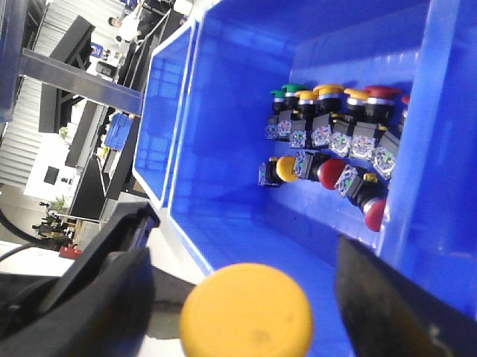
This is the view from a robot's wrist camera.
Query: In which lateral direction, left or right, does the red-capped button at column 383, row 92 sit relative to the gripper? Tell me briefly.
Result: Right, that's it.
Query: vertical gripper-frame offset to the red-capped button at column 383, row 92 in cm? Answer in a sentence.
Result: That's 1.6cm up, gripper frame.
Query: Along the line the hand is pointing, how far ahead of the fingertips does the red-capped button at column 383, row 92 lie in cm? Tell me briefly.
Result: Still 26.6cm.
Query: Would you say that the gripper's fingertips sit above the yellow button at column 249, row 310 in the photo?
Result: Yes.
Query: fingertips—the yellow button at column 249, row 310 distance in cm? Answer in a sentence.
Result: It measures 2.1cm.
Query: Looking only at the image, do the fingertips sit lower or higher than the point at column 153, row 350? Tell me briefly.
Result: The fingertips are higher in the image.
